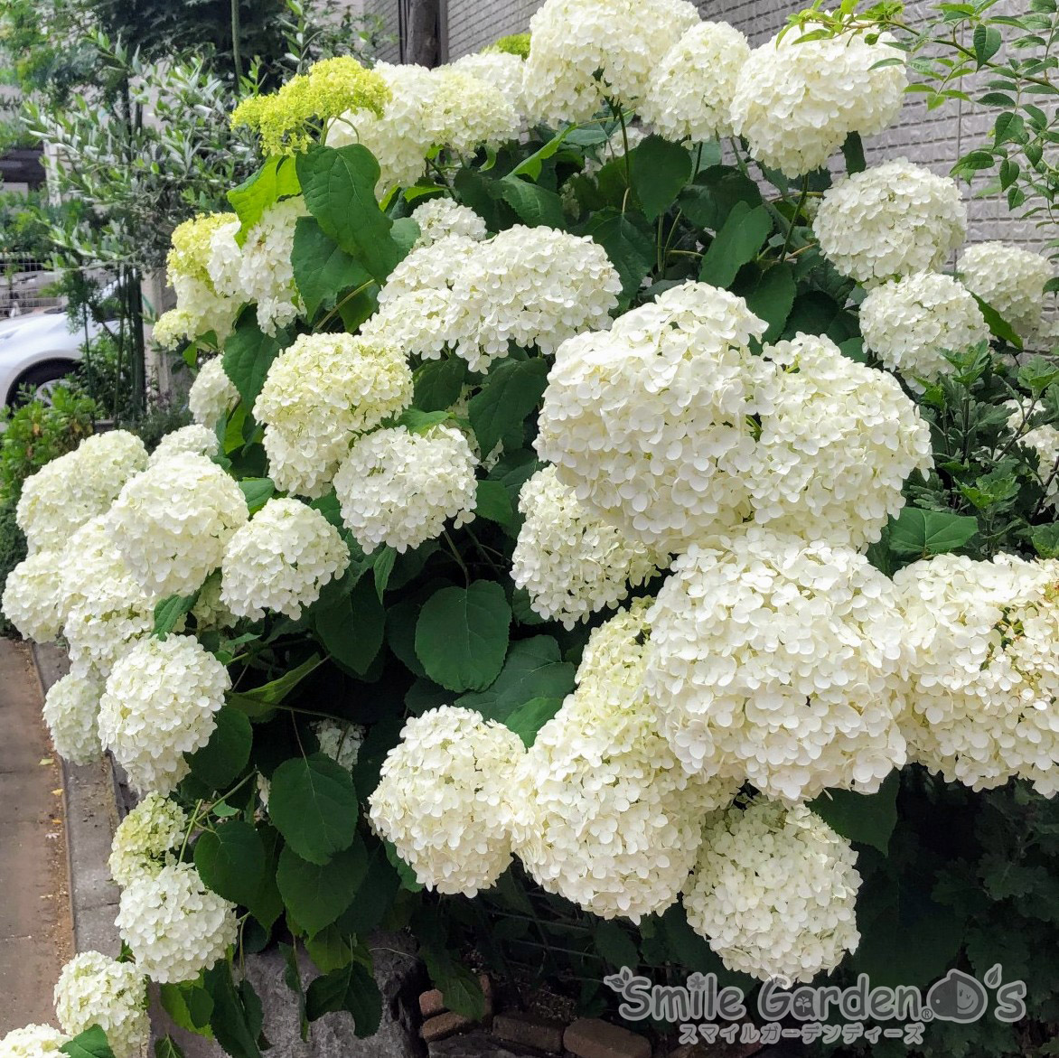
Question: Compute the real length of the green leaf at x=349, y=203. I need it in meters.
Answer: Somewhere around 0.16 m.

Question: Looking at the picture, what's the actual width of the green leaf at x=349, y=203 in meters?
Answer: 0.08 m

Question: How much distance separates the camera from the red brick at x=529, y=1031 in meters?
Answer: Close to 2.12 m.

